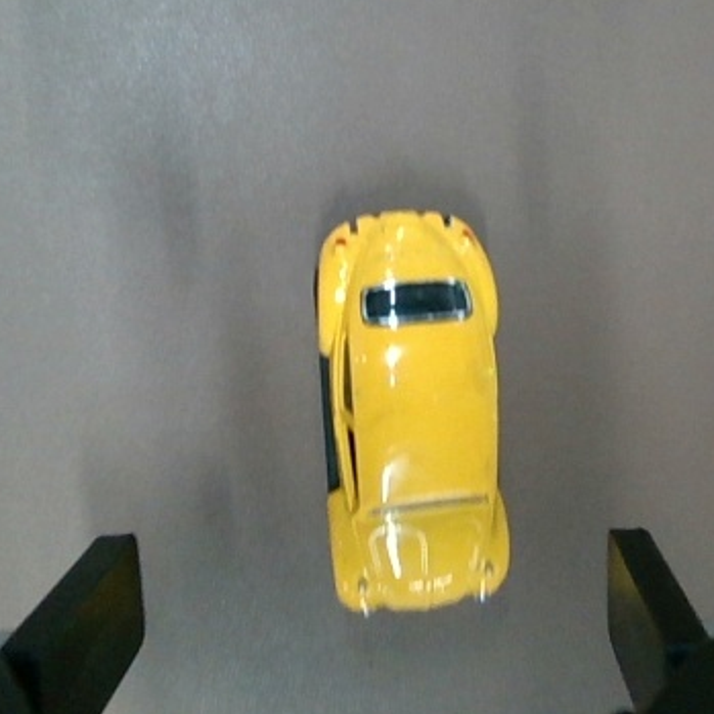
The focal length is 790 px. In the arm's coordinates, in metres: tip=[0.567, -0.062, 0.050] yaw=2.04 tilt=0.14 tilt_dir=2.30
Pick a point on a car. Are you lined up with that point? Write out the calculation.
Car: pixel (412, 412)
Spot straight below the gripper: (368, 489)
Gap right in the picture: about 0.011 m
Gap up in the picture: about 0.019 m
Picture right, in the arm's axes = (cos(yaw), sin(yaw)) = (cos(2.04), sin(2.04)) = (-0.452, 0.892)
Picture up, in the arm's axes = (-sin(yaw), cos(yaw)) = (-0.892, -0.452)
Move = gap right * picture right + gap up * picture up = 0.011 * (-0.452, 0.892) + 0.019 * (-0.892, -0.452) = (-0.022, 0.001) m
Target = tip + move = (0.567, -0.062) + (-0.022, 0.001) = (0.545, -0.061) m
Length of the move = sqrt((-0.022)^2 + 0.001^2) = 0.022 m
Lined up (within 0.02 m)? 0.022 >= 0.02, so no
